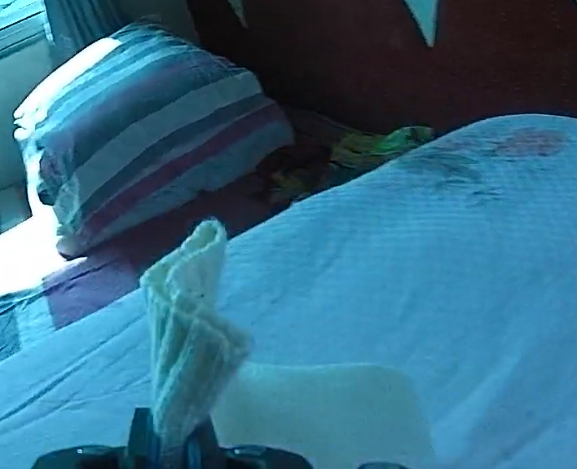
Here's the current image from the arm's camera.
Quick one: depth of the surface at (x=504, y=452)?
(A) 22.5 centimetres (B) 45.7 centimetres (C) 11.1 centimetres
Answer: (A) 22.5 centimetres
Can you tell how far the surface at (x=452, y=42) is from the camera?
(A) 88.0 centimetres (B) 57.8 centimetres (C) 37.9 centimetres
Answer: (A) 88.0 centimetres
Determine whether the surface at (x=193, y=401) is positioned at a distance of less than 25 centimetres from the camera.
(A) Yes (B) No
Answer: (A) Yes
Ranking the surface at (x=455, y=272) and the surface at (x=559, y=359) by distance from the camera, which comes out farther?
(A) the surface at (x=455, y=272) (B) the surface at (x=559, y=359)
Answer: (A) the surface at (x=455, y=272)
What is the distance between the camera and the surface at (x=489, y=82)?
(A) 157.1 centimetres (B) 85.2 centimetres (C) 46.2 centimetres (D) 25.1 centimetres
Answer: (B) 85.2 centimetres
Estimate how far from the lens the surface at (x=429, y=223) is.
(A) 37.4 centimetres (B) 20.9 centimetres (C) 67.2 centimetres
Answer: (A) 37.4 centimetres
